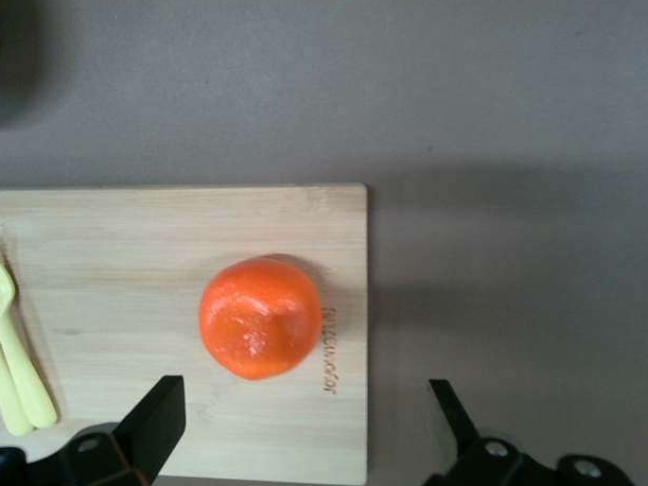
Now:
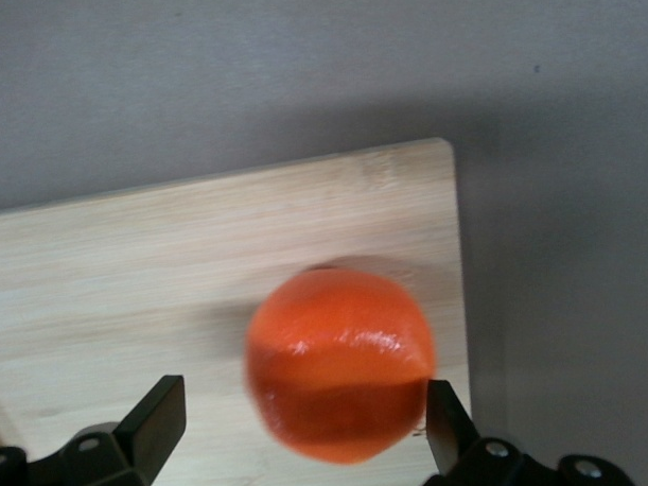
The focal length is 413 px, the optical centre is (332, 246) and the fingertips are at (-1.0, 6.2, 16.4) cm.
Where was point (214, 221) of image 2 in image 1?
[208, 215]
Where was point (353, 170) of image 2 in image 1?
[301, 196]
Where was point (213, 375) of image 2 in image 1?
[190, 321]
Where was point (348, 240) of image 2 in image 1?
[292, 241]
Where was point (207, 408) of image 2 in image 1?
[182, 346]
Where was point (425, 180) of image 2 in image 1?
[347, 209]
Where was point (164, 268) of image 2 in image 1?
[170, 242]
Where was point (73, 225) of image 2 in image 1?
[115, 204]
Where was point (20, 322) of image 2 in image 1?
[66, 263]
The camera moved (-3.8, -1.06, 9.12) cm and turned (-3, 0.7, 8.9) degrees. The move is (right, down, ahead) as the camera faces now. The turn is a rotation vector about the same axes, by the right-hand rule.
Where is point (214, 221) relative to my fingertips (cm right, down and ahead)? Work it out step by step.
Match in image 1: (208, 215)
Lens distortion: small, but the parallax is too slight for a reliable depth
Depth by eye ≈ 18.2 cm
Right of the camera = (x − centre x) × depth ÷ focal length = (214 − 332) × 18.2 ÷ 413 = -5.2 cm
Down from the camera = (y − centre y) × depth ÷ focal length = (221 − 246) × 18.2 ÷ 413 = -1.1 cm
Offset = (right, down, depth) − fingertips = (-5.2, -1.1, 18.2) − (-1.0, 6.2, 16.4) = (-4.2, -7.3, 1.8) cm
Would the fingertips close on that exact spot? no
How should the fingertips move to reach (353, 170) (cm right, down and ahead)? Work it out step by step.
Match in image 1: (301, 196)
Lens distortion: small
Without the rotation = (301, 196) rotated by (3, -0.7, -8.9) degrees = (287, 180)
Shift in x = 287 − 353 = -66 px
Pixels from centre = 287 − 332 = -45 px
Depth = (focal length × move right − pixels from centre × move ahead) ÷ shift = (413 × (-3.8) − (-45) × 9.12) ÷ (-66) = (-1569.4 − (-410.4)) ÷ (-66) = -1159 ÷ (-66) = 17.6 cm
Right of the camera = (x − centre x) × depth ÷ focal length = (353 − 332) × 17.6 ÷ 413 = 0.9 cm
Down from the camera = (y − centre y) × depth ÷ focal length = (170 − 246) × 17.6 ÷ 413 = -3.2 cm
Offset = (right, down, depth) − fingertips = (0.9, -3.2, 17.6) − (-1.0, 6.2, 16.4) = (1.9, -9.4, 1.2) cm
Would the fingertips close on that exact spot? no
